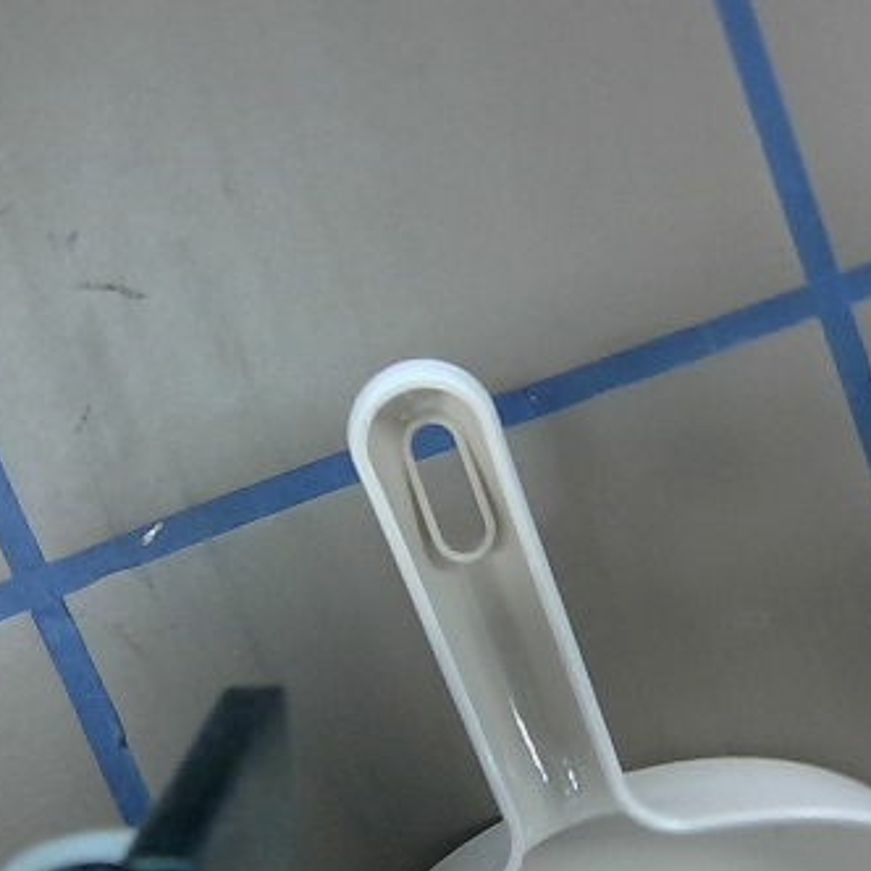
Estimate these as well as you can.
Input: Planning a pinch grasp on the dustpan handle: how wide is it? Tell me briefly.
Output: The dustpan handle: about 1.6 inches.
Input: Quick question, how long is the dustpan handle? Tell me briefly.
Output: 5.6 inches, roughly.
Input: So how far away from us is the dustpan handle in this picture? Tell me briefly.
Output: Depth: 13.9 inches.
